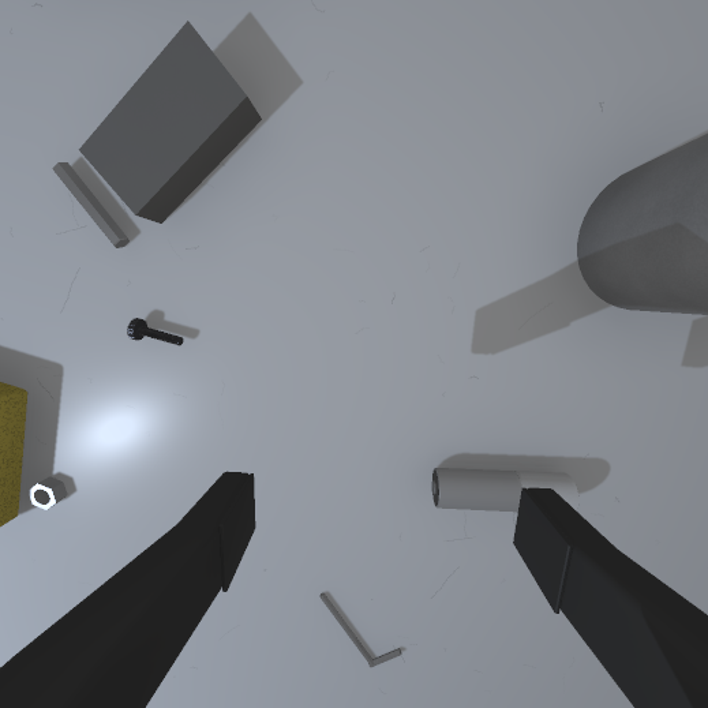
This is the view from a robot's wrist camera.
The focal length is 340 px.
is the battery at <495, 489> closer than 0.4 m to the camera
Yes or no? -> yes
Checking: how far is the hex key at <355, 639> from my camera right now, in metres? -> approximately 0.215 m
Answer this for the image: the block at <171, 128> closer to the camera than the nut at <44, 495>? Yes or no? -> yes
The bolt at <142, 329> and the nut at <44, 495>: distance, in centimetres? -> approximately 13.5 cm
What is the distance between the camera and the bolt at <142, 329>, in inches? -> approximately 7.1 in
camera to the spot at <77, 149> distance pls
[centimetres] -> approximately 17.3 cm
